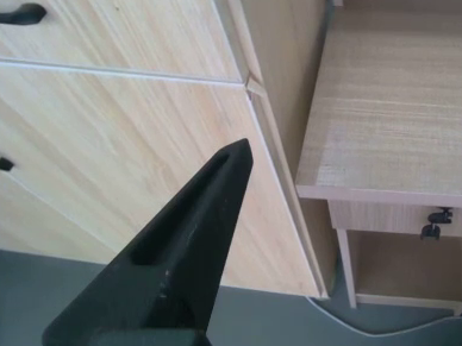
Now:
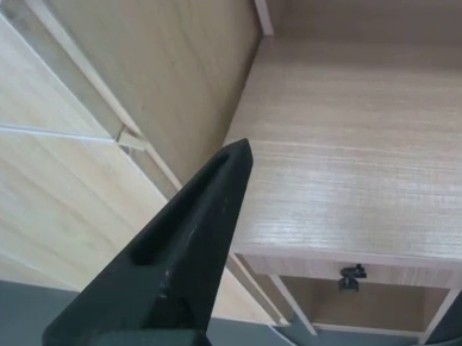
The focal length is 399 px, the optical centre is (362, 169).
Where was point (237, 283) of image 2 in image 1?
[300, 246]
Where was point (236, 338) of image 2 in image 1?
[278, 311]
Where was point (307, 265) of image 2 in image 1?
[390, 216]
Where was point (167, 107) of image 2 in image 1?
[276, 60]
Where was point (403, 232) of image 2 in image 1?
out of view
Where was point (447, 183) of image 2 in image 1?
out of view
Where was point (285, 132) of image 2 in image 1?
[368, 91]
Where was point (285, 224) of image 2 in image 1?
[381, 170]
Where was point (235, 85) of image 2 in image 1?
[313, 50]
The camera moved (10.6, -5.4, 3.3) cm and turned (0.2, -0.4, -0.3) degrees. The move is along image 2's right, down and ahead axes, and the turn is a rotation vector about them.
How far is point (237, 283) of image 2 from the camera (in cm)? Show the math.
In image 1: (300, 246)
Lens distortion: small
Without the rotation = (300, 246) rotated by (-0.2, 0.4, 0.3) degrees = (302, 247)
Disparity in x = 302 − 237 = 65 px
Pixels from centre = 302 − 362 = -60 px
Depth = (focal length × move right − pixels from centre × move ahead) / disparity = (399 × 10.6 − (-60) × 3.3) / 65 = (4229.4 − (-198)) / 65 = 4427.4 / 65 = 68.1 cm
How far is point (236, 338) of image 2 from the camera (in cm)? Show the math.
In image 1: (278, 311)
Lens distortion: small
Without the rotation = (278, 311) rotated by (-0.2, 0.4, 0.3) degrees = (280, 312)
Disparity in x = 280 − 236 = 44 px
Pixels from centre = 280 − 362 = -82 px
Depth = (focal length × move right − pixels from centre × move ahead) / disparity = (399 × 10.6 − (-82) × 3.3) / 44 = (4229.4 − (-270.6)) / 44 = 4500 / 44 = 102.3 cm
